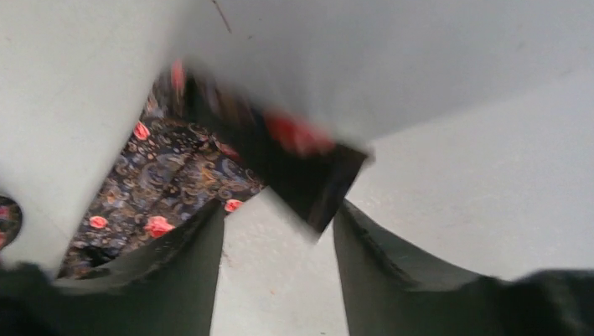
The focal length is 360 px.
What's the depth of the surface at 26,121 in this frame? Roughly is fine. 21 centimetres
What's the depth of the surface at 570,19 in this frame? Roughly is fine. 12 centimetres
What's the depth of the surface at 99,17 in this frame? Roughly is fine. 16 centimetres
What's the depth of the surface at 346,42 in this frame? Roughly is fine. 14 centimetres
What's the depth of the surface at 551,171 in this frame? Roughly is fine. 15 centimetres
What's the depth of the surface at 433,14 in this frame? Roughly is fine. 13 centimetres
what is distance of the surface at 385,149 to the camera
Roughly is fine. 16 centimetres
